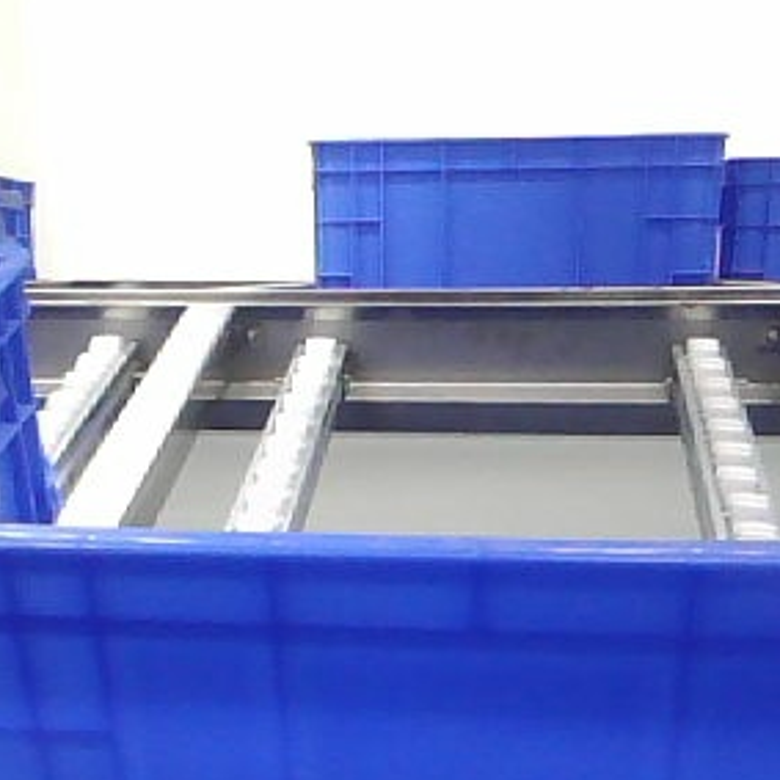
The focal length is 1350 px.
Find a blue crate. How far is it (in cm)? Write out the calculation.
Position in the image: (475, 213)
Edge pixels: (319, 215), (719, 209)
Span in pixels = √((719 − 319)² + (215 − 209)²) = 400 px
Physical span ≈ 39.0 cm
Depth = focal length × physical span / span in pixels = 1350 × 39.0 / 400 = 131.6 cm
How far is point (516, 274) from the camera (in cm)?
135.7
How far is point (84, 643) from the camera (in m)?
0.472
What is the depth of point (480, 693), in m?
0.461
